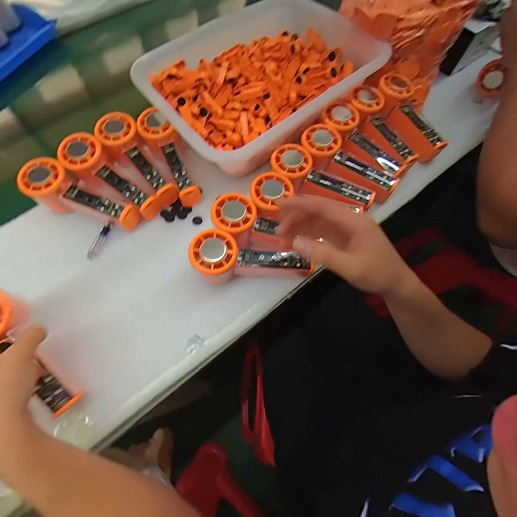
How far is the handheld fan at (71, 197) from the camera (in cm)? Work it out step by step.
Edges: (22, 167), (135, 228)
Real span: about 17.7 cm
Span in pixels = sqrt((135 - 22)^2 + (228 - 167)^2) = 128 px
Focal length: about 280 px
Depth = focal length * real span / span in pixels = 280 * 17.7 / 128 = 38.7 cm
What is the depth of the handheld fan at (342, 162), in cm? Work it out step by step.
Edges: (303, 131), (389, 197)
Real span: about 15.7 cm
Span in pixels = sqrt((389 - 303)^2 + (197 - 131)^2) = 108 px
Depth = focal length * real span / span in pixels = 280 * 15.7 / 108 = 40.7 cm
